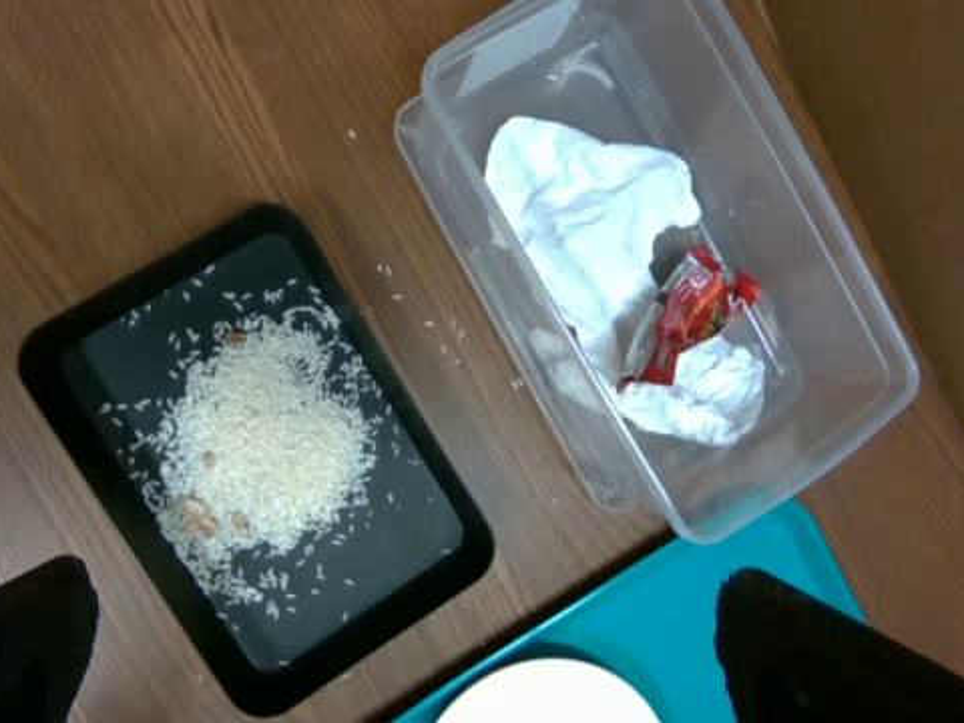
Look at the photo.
(1) Fingertips: closer than 16 cm to the black tray located at <97, 354>?
(a) No (b) Yes
Solution: (a) No
